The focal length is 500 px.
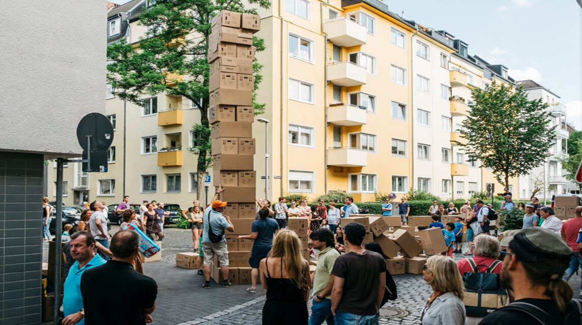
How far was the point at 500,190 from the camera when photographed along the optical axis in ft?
189

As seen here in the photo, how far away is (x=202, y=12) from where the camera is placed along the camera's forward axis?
1126 inches

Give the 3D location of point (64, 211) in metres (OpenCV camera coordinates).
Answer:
(-11.54, 2.51, 25.33)

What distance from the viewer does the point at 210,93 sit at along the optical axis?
1226cm

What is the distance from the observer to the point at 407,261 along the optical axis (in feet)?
42.0

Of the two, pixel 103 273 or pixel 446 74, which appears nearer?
pixel 103 273

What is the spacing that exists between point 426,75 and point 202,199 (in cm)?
2352

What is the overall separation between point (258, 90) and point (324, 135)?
18.5 feet

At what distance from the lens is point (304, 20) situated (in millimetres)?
31906

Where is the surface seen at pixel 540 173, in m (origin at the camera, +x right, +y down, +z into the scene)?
(32.49, 1.42, 64.62)

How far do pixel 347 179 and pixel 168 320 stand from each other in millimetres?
27220

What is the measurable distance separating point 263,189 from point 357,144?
8866 millimetres

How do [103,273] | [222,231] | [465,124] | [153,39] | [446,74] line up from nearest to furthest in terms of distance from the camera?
[103,273], [222,231], [153,39], [465,124], [446,74]

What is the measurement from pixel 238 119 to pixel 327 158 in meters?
21.5

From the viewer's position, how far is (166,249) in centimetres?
1833

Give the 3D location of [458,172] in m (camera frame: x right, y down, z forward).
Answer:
(15.49, 0.97, 46.00)

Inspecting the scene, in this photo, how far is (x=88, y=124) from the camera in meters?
6.29

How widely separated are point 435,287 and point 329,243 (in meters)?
1.71

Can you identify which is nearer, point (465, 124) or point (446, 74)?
point (465, 124)

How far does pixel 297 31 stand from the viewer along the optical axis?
3127 cm

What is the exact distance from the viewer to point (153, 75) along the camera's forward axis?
2689cm

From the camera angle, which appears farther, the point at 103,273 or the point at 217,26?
the point at 217,26

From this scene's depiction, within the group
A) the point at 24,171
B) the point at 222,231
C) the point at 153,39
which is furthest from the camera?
the point at 153,39
